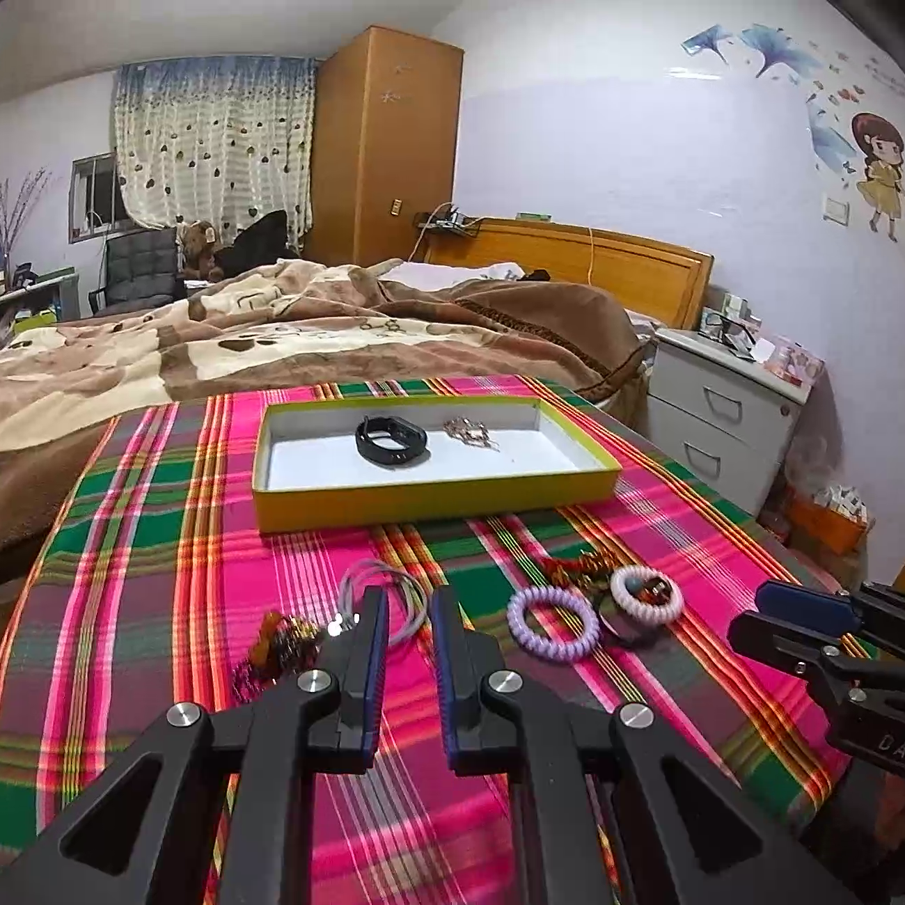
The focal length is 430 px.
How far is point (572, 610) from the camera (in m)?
0.232
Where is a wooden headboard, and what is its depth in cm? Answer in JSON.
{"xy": [660, 280], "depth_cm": 111.1}
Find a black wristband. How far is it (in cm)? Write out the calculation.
Position in the image: (413, 438)
Opposite edges: (356, 441), (427, 441)
Apparent span = 427 - 356 = 71 px
Actual span ~ 6.1 cm
Distance from the camera = focal length * actual span / apparent span = 430 * 6.1 / 71 = 36.9 cm
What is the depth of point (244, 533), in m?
0.269
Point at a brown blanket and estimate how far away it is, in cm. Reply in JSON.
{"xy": [521, 328], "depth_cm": 102.7}
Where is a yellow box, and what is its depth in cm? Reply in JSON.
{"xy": [490, 479], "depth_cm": 28.9}
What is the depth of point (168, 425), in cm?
39.9
